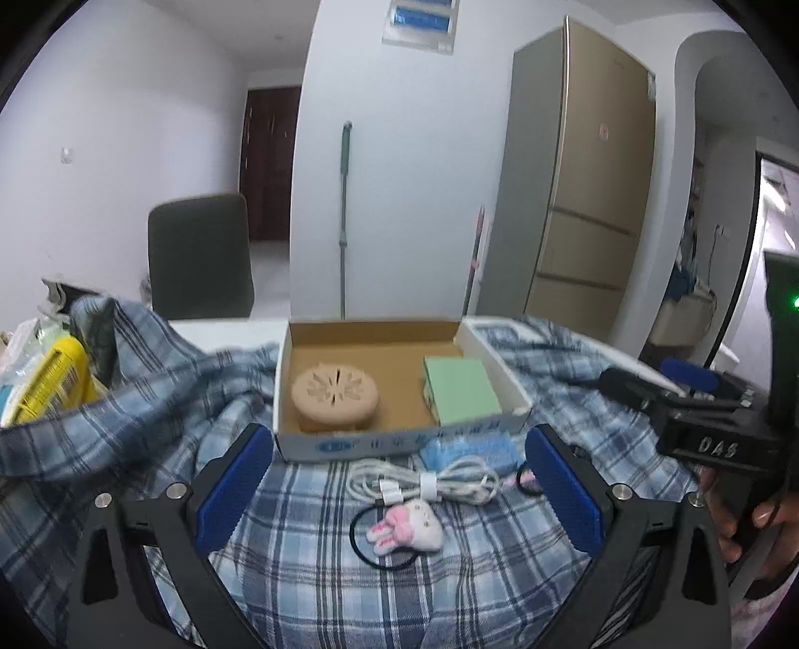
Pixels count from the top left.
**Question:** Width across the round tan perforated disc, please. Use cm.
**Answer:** 8.1

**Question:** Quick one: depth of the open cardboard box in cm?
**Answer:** 25.2

